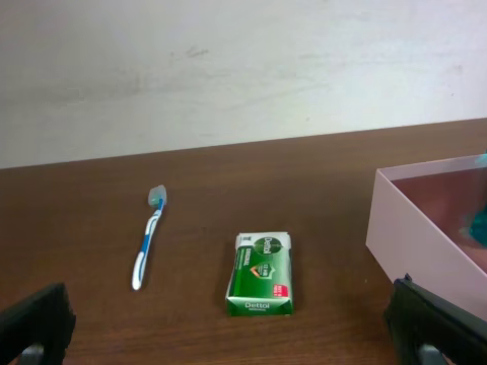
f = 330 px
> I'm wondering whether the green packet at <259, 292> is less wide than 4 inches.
yes
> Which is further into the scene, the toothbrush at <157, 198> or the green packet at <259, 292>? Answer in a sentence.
Between the toothbrush at <157, 198> and the green packet at <259, 292>, the greater distance from the camera belongs to the toothbrush.
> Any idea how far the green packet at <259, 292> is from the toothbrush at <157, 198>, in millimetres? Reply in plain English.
Straight-line distance, the green packet at <259, 292> to the toothbrush at <157, 198>: 234 millimetres.
